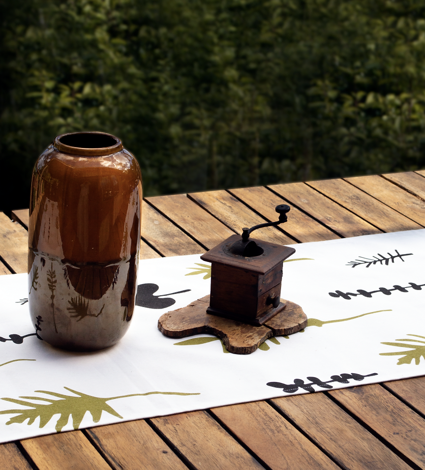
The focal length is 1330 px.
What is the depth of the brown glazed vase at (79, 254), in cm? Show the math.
Edges: (90, 131), (79, 350)
Physical span ≈ 34.7 cm
Apparent span = √((90 − 79)² + (350 − 131)²) = 219 px
Distance from the camera = focal length × physical span ÷ apparent span = 1330 × 34.7 ÷ 219 = 210.7 cm
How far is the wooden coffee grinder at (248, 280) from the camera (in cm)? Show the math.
Edges: (200, 258), (282, 277)
Physical span ≈ 14.0 cm
Apparent span = √((282 − 200)² + (277 − 258)²) = 84 px
Distance from the camera = focal length × physical span ÷ apparent span = 1330 × 14.0 ÷ 84 = 221.7 cm
